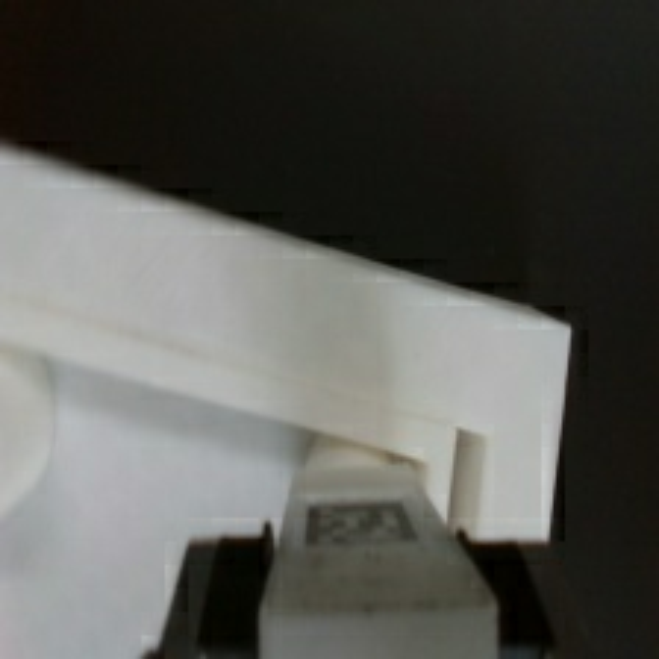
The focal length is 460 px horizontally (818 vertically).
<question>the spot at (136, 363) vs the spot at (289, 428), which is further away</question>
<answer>the spot at (289, 428)</answer>
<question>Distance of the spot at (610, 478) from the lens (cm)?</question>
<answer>15.5 centimeters</answer>
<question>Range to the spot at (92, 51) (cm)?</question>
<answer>14.3 centimeters</answer>
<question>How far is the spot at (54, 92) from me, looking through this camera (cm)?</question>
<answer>14.4 centimeters</answer>
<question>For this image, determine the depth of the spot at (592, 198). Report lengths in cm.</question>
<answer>14.8 centimeters</answer>
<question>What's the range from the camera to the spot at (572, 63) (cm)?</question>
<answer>14.5 centimeters</answer>
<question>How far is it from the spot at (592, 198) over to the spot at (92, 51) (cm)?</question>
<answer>15.8 centimeters</answer>
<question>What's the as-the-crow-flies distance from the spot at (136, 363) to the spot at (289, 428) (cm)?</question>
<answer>4.8 centimeters</answer>
